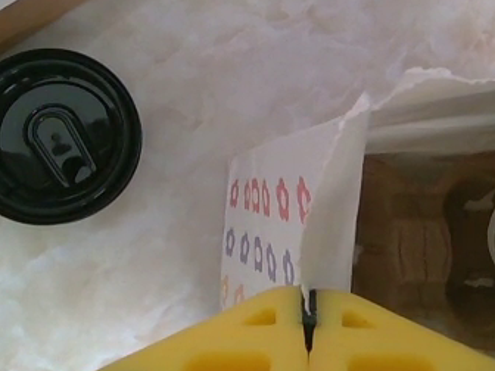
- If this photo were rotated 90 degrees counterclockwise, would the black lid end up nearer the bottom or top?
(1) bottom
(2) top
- (1)
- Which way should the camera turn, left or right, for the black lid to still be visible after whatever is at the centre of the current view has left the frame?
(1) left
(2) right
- (1)
